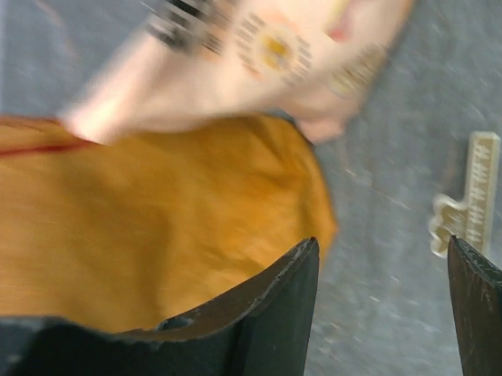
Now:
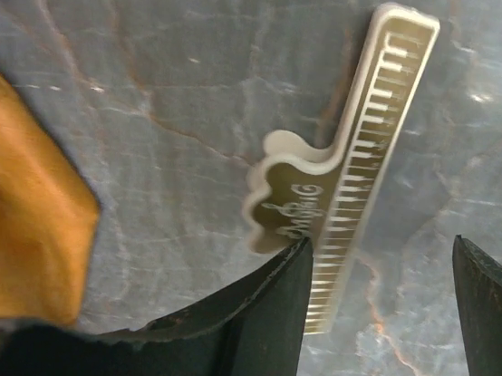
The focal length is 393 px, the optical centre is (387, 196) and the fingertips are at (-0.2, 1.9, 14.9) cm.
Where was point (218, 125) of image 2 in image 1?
[397, 187]
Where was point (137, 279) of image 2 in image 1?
[343, 270]
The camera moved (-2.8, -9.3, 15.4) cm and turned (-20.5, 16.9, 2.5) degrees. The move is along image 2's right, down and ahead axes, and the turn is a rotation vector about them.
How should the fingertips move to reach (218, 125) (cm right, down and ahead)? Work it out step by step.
Same point in image 1: (397, 187)
Lens distortion: small
With the camera's turn undone = (397, 187) rotated by (20.5, -16.9, -2.5) degrees = (269, 37)
Disparity in y = 37 - 125 = -88 px
Pixels from centre = 37 - 196 = -159 px
Depth = (focal length * move down - pixels from centre * move ahead) / disparity = (393 * (-9.3) - (-159) * 15.4) / (-88) = (-3654.9 - (-2448.6)) / (-88) = -1206.3 / (-88) = 13.7 cm
Right of the camera = (x - centre x) * depth / focal length = (218 - 387) * 13.7 / 393 = -5.9 cm
Down from the camera = (y - centre y) * depth / focal length = (125 - 196) * 13.7 / 393 = -2.5 cm
From the fingertips = (right, down, depth) - fingertips = (-5.9, -2.5, 13.7) - (-0.2, 1.9, 14.9) = (-5.7, -4.4, -1.2) cm
Is that point where the fingertips would close? no
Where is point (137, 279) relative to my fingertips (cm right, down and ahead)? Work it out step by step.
Same point in image 1: (343, 270)
Lens distortion: small
With the camera's turn undone = (343, 270) rotated by (20.5, -16.9, -2.5) degrees = (217, 132)
Disparity in y = 132 - 279 = -147 px
Pixels from centre = 132 - 196 = -64 px
Depth = (focal length * move down - pixels from centre * move ahead) / disparity = (393 * (-9.3) - (-64) * 15.4) / (-147) = (-3654.9 - (-985.6)) / (-147) = -2669.3 / (-147) = 18.2 cm
Right of the camera ≈ -11.8 cm
Down from the camera ≈ 3.9 cm
From the fingertips = (right, down, depth) - fingertips = (-11.8, 3.9, 18.2) - (-0.2, 1.9, 14.9) = (-11.6, 2.0, 3.3) cm
Is that point where the fingertips would close? no
